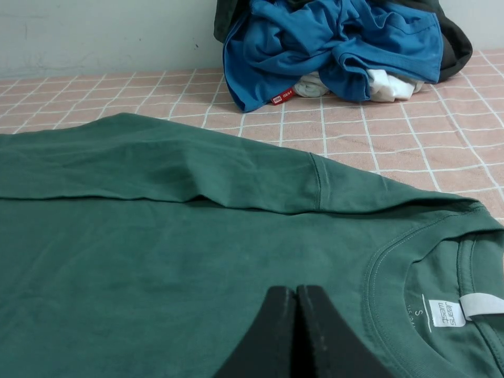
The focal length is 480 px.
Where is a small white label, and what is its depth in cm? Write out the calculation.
Pixel: (446, 310)
Opposite edges: (431, 313), (462, 313)
Size in the image = 462 - 431 = 31 px
Real size: about 1.9 cm
Distance from the camera = focal length * real size / size in the image = 480 * 1.9 / 31 = 29.4 cm
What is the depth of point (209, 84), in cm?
68.6
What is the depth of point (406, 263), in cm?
34.7
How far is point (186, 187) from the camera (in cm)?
44.1
